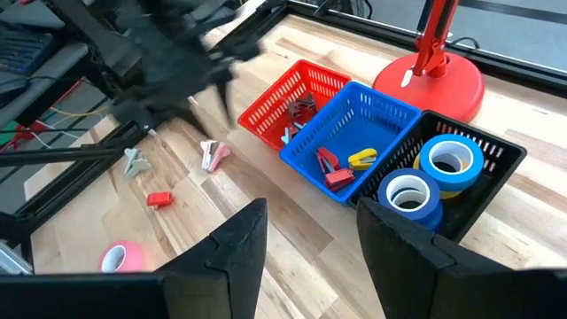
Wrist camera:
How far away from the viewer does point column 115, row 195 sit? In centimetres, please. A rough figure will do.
55
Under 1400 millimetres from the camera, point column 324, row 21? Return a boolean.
True
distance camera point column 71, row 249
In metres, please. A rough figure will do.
0.51
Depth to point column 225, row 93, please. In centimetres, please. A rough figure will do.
34
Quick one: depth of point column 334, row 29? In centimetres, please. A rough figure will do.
59
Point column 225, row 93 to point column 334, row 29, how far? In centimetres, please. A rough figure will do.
36
